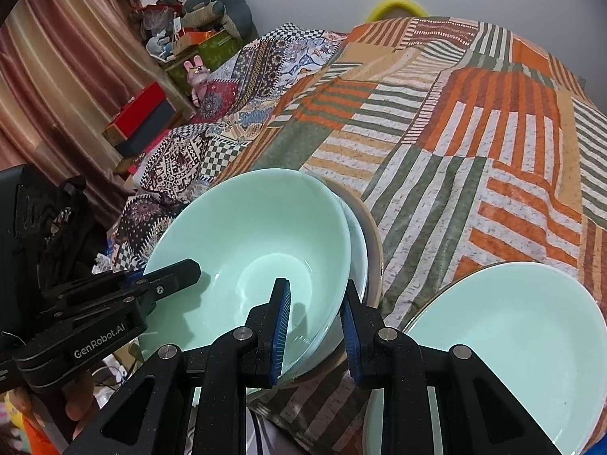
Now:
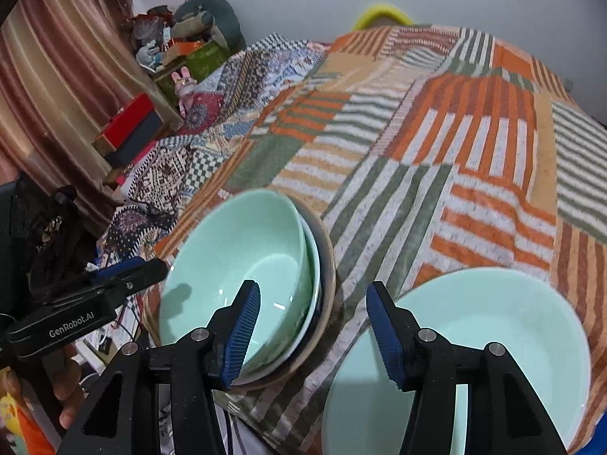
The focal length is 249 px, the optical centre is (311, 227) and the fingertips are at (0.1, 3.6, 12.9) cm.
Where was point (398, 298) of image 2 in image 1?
[439, 292]
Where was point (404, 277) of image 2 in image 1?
[444, 270]
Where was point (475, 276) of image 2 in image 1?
[513, 270]
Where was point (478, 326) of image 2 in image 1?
[516, 320]
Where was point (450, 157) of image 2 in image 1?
[483, 151]
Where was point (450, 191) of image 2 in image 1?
[486, 185]
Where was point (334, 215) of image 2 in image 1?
[369, 205]
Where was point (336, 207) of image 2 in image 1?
[370, 196]
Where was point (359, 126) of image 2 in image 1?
[388, 115]
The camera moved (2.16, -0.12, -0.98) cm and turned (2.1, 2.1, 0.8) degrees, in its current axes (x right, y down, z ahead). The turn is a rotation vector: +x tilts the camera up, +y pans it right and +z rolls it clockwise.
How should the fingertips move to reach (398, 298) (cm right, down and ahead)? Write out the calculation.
Same point in image 1: (439, 292)
Lens distortion: too large to triangulate
Depth by eye ≈ 15.9 cm
Right of the camera ≈ 6.0 cm
Down from the camera ≈ 4.9 cm
From the fingertips = (right, down, depth) - fingertips = (6.0, 4.9, 15.9) - (0.1, 3.6, 12.9) = (5.9, 1.3, 3.0) cm
If I closed now, would that point be between the fingertips? no
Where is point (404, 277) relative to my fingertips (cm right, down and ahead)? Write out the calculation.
Same point in image 1: (444, 270)
Lens distortion: too large to triangulate
Depth by eye ≈ 16.7 cm
Right of the camera ≈ 6.7 cm
Down from the camera ≈ 3.5 cm
From the fingertips = (right, down, depth) - fingertips = (6.7, 3.5, 16.7) - (0.1, 3.6, 12.9) = (6.6, -0.1, 3.8) cm
If I closed now, would that point be between the fingertips? no
